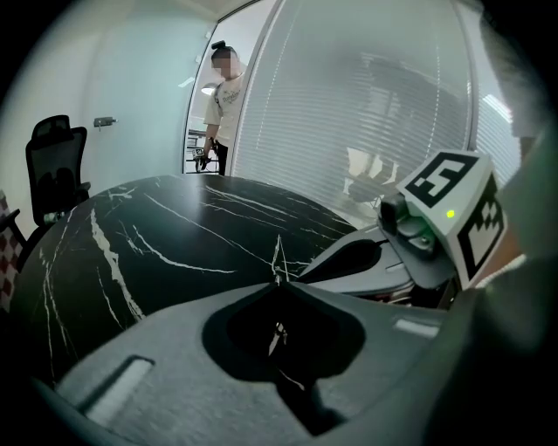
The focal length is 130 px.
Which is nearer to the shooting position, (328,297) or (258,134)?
(328,297)

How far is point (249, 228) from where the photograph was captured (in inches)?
10.23

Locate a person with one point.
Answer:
[223,96]

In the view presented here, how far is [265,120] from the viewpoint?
594 millimetres

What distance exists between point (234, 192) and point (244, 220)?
170 mm

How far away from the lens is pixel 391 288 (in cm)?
7.0

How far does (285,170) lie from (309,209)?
11.65 inches

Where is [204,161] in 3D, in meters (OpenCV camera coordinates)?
(-0.655, -0.546, 1.006)

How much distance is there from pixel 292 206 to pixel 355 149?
350 millimetres

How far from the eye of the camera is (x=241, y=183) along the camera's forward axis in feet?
1.645

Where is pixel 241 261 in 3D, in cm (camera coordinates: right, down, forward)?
(-5.4, 5.6, 18.4)

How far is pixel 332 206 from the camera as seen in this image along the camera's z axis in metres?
0.552

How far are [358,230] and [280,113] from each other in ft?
2.263

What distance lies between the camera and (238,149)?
29.24 inches

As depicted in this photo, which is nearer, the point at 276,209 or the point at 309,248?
the point at 309,248

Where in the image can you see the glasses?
(278,257)

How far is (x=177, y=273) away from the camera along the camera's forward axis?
13.4 cm

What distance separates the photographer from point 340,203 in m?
0.532

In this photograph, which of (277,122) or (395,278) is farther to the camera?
(277,122)
